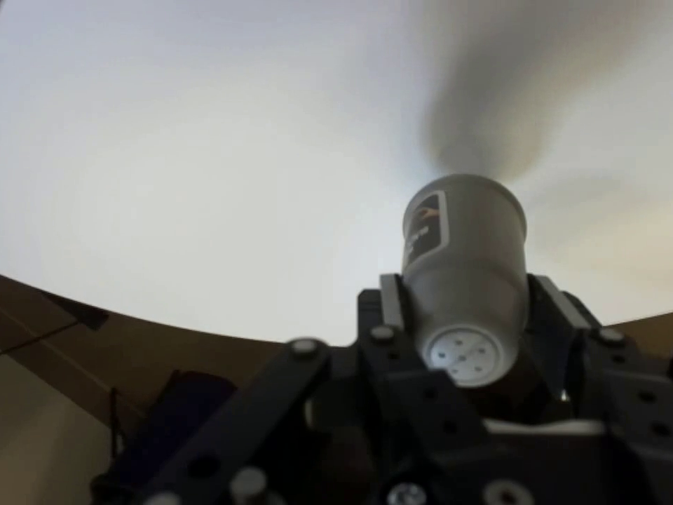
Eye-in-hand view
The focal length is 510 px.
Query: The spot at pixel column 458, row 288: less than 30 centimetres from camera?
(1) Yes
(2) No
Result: (1) Yes
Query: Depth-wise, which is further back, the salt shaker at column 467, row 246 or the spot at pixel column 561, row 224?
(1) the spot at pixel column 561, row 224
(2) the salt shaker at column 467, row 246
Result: (1) the spot at pixel column 561, row 224
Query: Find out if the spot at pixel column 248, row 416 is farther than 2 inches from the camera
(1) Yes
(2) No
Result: (1) Yes
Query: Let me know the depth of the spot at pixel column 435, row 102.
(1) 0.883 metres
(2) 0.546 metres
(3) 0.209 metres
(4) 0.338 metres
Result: (3) 0.209 metres
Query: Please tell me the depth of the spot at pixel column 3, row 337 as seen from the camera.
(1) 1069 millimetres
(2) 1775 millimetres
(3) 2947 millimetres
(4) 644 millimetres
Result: (2) 1775 millimetres
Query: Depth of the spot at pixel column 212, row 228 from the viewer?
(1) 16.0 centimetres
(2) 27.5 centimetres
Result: (2) 27.5 centimetres
